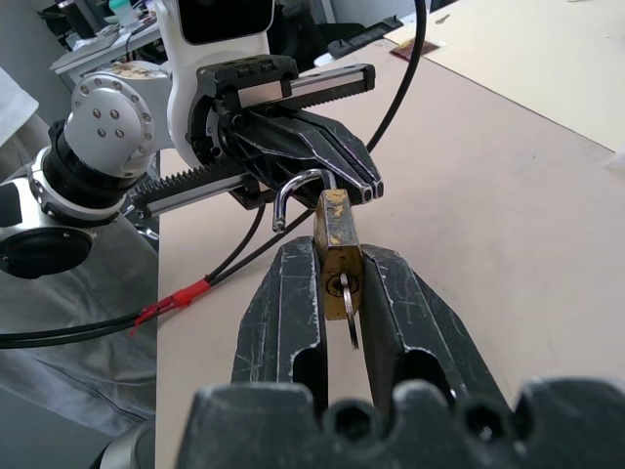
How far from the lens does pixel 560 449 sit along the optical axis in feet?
0.149

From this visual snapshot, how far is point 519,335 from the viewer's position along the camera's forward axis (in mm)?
217

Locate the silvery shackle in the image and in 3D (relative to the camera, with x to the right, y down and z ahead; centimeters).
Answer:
[295,185], at (-0.4, -1.6, 12.8)

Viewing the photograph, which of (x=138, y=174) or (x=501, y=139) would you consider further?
(x=501, y=139)

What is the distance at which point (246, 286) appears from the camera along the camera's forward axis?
0.315m

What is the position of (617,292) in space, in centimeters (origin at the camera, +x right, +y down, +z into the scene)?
(17.5, 3.3, 21.5)

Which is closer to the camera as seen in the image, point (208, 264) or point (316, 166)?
point (316, 166)

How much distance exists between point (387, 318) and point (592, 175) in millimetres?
296

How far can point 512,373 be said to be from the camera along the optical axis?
204mm

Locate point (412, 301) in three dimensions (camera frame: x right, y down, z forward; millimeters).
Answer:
(19, 12, 70)

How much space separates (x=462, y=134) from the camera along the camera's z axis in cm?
36.9

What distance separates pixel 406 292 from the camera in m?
0.073

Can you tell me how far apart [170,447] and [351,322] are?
214 millimetres

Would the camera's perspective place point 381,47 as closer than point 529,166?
No

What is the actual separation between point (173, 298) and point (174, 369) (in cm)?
6.2

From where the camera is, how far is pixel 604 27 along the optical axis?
16.73 inches

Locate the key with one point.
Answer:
[347, 289]

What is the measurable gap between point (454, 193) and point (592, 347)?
14.9 centimetres

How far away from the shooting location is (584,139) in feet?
1.019

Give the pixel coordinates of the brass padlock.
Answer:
(334, 247)
